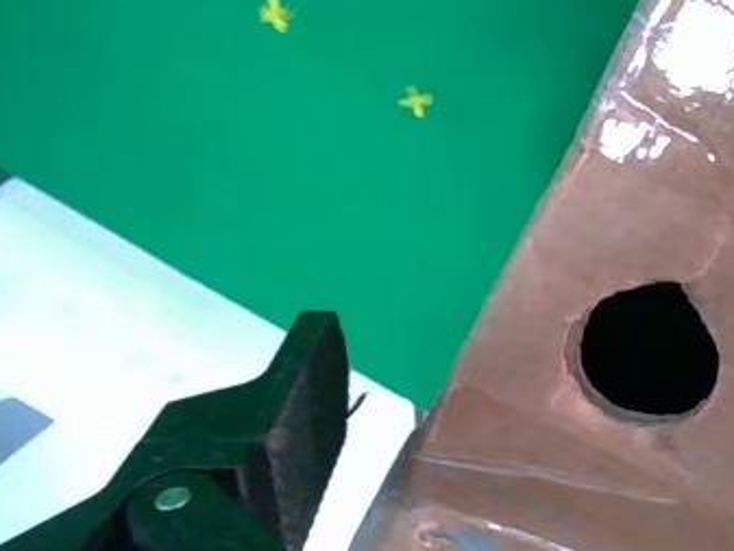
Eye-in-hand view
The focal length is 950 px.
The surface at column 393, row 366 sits 17 in from the camera.
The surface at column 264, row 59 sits 15 in from the camera.
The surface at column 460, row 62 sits 14 in from the camera.
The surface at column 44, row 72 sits 17 in from the camera.
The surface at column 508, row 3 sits 13 in from the camera.
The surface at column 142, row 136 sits 17 in from the camera.
